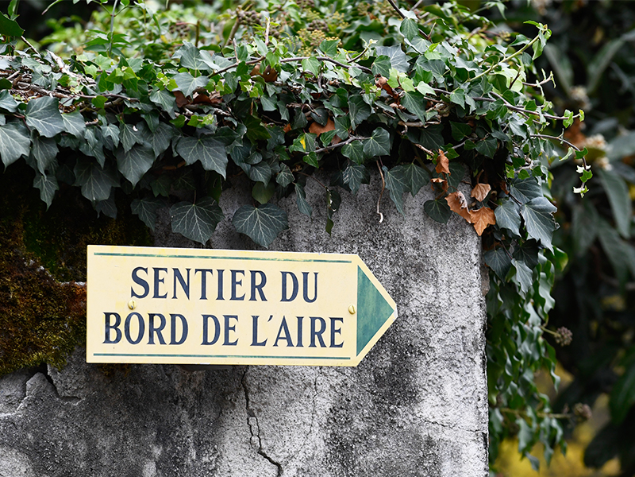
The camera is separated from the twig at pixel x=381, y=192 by 112.0 centimeters.
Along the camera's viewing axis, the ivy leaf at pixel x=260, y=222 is 107.6 centimeters out.
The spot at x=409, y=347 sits 112.8 centimeters from the camera.
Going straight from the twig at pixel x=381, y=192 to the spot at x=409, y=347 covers 21.6 centimeters.
